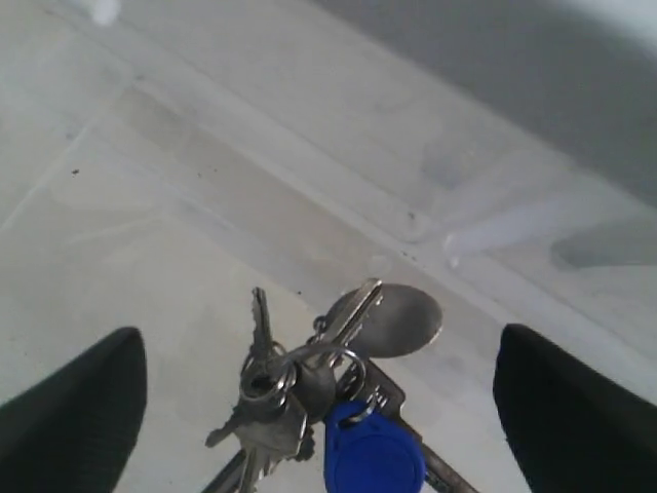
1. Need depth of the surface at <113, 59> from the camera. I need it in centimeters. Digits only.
27.4
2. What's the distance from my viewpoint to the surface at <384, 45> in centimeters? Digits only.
28.2
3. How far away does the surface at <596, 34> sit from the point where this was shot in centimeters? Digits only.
29.0
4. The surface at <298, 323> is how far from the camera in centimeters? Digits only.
25.4
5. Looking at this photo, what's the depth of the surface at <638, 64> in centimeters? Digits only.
29.0
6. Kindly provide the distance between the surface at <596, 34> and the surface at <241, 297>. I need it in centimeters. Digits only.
24.6
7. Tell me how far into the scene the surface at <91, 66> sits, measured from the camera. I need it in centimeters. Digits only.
27.3
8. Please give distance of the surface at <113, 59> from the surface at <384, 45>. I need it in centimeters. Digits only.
14.7
